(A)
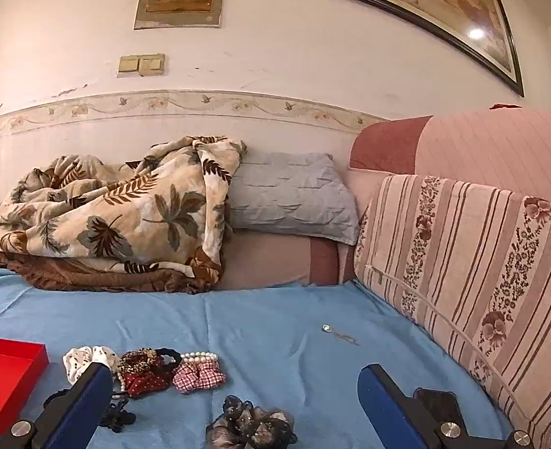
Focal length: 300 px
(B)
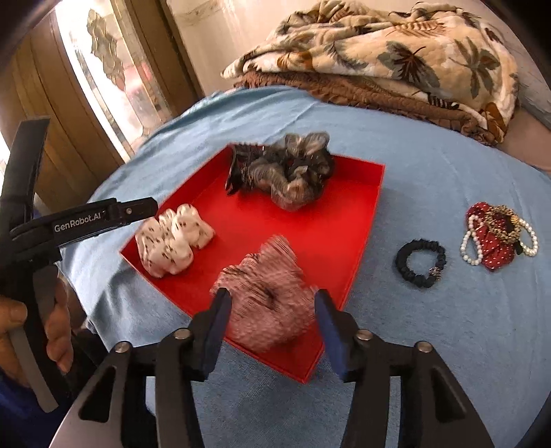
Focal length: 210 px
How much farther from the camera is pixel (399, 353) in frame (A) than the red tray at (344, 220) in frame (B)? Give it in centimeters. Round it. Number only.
28
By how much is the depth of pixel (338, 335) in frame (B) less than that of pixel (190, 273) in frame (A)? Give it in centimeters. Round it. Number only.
62
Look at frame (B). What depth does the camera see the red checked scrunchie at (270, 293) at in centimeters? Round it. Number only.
14
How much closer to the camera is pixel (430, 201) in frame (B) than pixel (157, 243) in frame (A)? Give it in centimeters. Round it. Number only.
45
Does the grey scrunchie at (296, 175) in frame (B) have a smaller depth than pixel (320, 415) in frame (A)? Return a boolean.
True
